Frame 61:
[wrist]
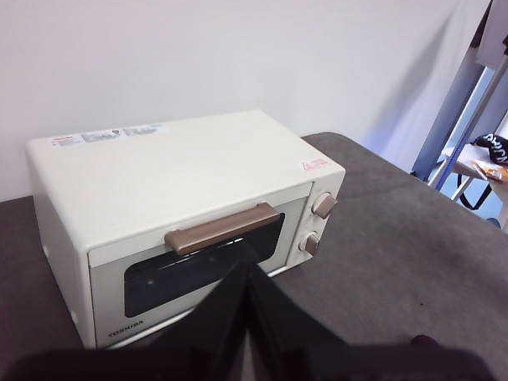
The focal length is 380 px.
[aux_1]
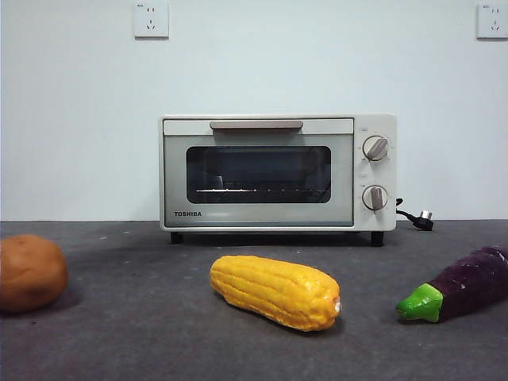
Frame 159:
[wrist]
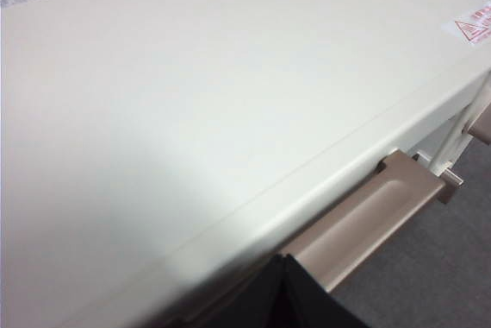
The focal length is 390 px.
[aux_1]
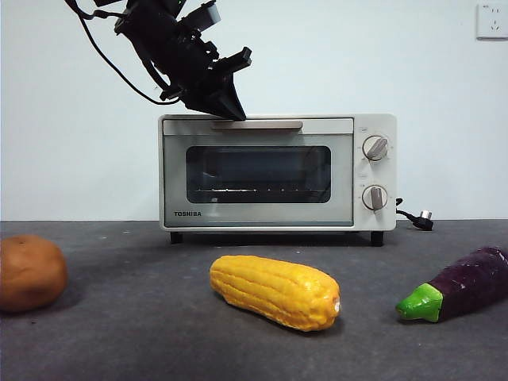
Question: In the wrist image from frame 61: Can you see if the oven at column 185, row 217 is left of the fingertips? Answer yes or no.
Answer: yes

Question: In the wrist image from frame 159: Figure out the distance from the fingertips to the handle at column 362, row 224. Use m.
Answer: Distance is 0.044 m.

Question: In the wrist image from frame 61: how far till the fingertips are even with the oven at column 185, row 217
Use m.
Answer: About 0.253 m, forward only.

